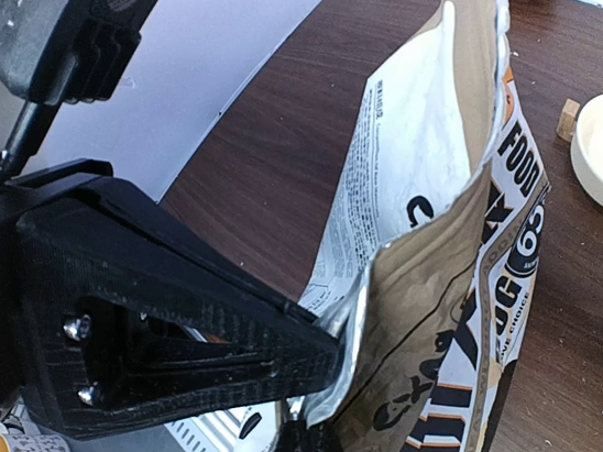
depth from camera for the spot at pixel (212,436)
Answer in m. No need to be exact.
0.38 meters
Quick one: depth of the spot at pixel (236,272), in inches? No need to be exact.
4 inches
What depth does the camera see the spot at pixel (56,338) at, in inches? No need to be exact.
3 inches
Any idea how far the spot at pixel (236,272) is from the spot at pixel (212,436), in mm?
378 millimeters
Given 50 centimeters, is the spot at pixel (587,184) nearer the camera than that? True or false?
true
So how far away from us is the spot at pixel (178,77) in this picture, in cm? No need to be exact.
53 centimeters
